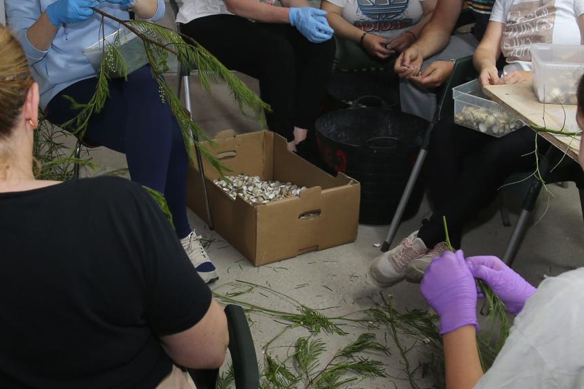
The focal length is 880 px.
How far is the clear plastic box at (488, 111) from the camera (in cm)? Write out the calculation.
Edge pixels: (454, 87), (507, 134)
Physical size: about 22.9 cm
Apparent size = sqrt((507 - 454)^2 + (134 - 87)^2) = 71 px
Depth = focal length * physical size / apparent size = 880 * 22.9 / 71 = 283.8 cm
